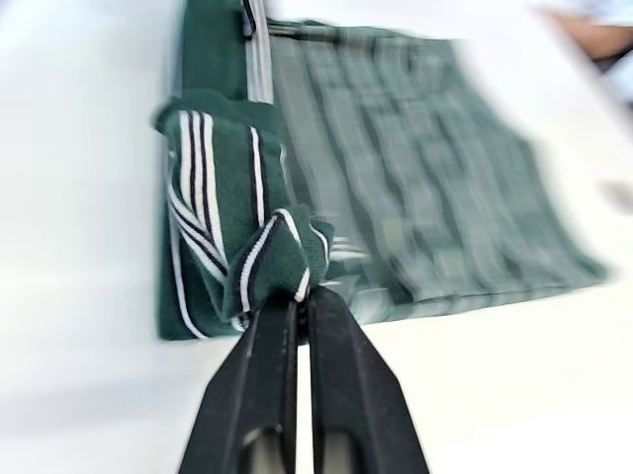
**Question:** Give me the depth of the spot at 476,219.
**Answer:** The estimated depth of the spot at 476,219 from the camera is 0.213 metres.

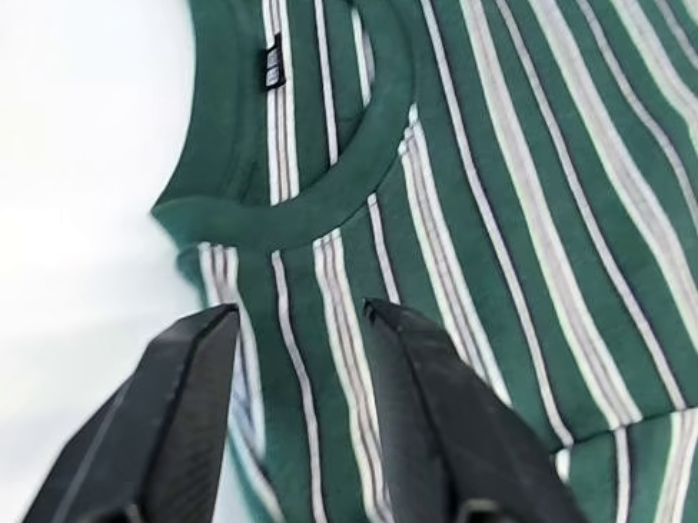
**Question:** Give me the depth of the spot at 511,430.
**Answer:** The estimated depth of the spot at 511,430 from the camera is 0.062 metres.

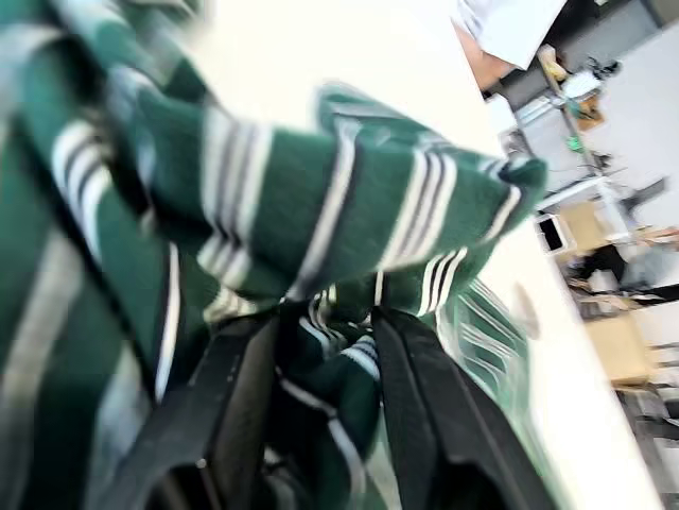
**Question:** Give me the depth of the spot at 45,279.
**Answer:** The estimated depth of the spot at 45,279 from the camera is 0.062 metres.

